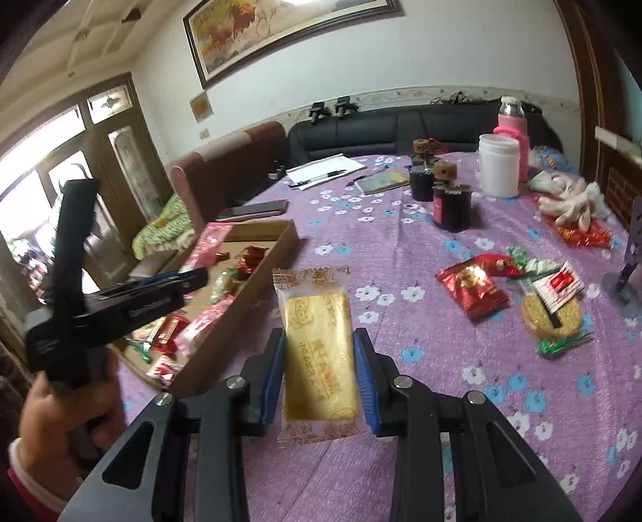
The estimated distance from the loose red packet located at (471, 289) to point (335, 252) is 19 cm.
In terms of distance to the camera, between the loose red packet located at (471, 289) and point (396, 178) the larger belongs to point (396, 178).
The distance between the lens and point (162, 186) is 281 cm.
